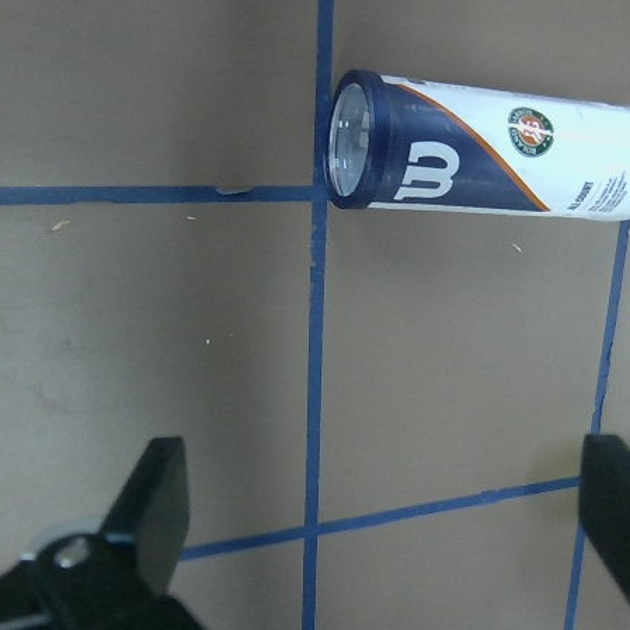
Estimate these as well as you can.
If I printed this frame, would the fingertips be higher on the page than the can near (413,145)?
No.

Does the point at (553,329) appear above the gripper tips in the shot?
Yes.

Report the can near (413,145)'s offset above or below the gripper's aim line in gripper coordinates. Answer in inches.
Go 2.9 inches up.

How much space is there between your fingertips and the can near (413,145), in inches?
That's about 8.5 inches.

